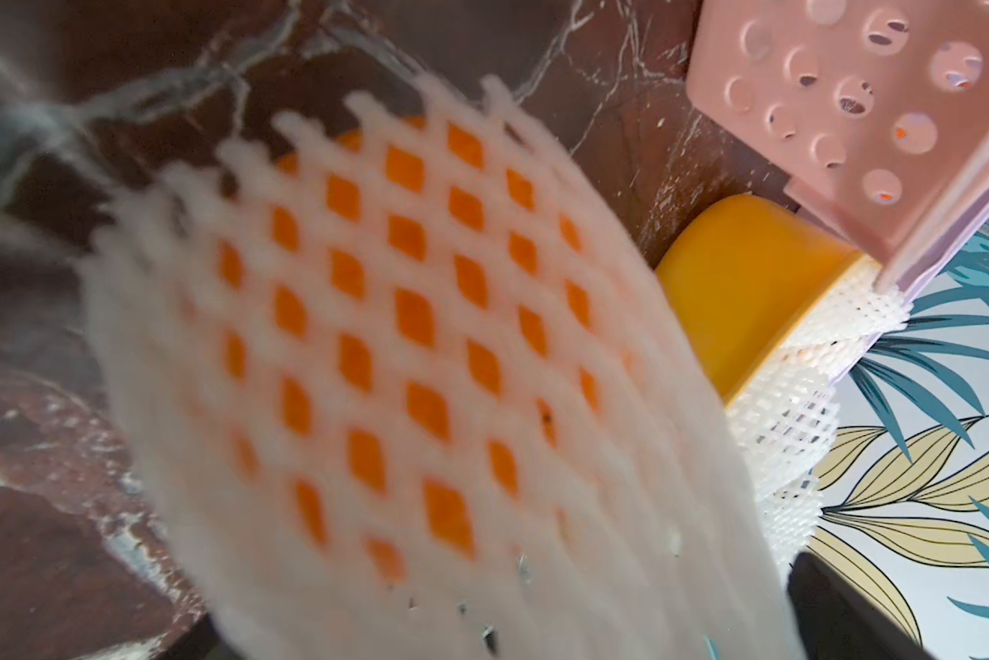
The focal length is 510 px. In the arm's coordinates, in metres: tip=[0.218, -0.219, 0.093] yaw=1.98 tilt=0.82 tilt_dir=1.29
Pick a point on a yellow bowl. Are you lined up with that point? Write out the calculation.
Yellow bowl: pixel (753, 264)
Where the gripper would land if lowered vertically: (346, 301)
Gap right in the image ≈ 0.141 m
Gap up in the image ≈ -0.057 m, after correcting for the viewing angle (in raw pixels, the point is above the landing spot)
Image right, in the arm's axes = (cos(yaw), sin(yaw)) = (cos(1.98), sin(1.98)) = (-0.398, 0.917)
Image up, in the arm's axes = (-sin(yaw), cos(yaw)) = (-0.917, -0.398)
Move = gap right × image right + gap up × image up = 0.141 × (-0.398, 0.917) + (-0.057) × (-0.917, -0.398) = (-0.004, 0.152) m
New position = tip + move = (0.218, -0.219) + (-0.004, 0.152) = (0.214, -0.067) m
Length of the move = √((-0.004)² + 0.152²) = 0.152 m
Lined up (within 0.02 m)? 0.152 ≥ 0.02, so no
